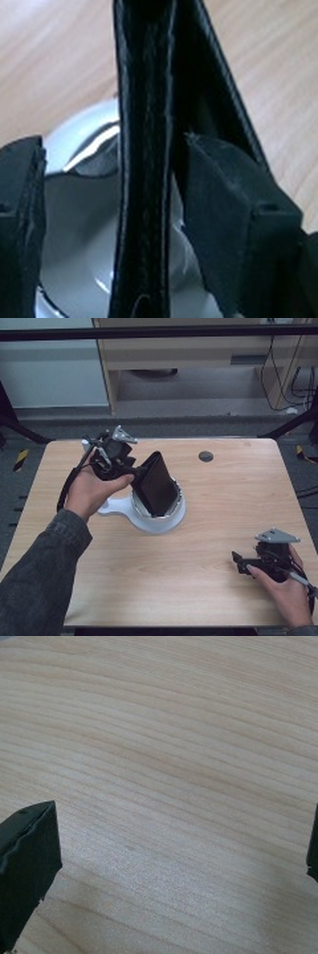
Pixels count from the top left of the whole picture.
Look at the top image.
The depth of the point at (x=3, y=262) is 2.9in.
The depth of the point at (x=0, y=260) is 2.9in.
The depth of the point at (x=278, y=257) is 3.1in.
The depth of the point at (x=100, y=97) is 14.3in.
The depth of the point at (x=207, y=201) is 3.7in.
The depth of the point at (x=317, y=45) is 15.8in.
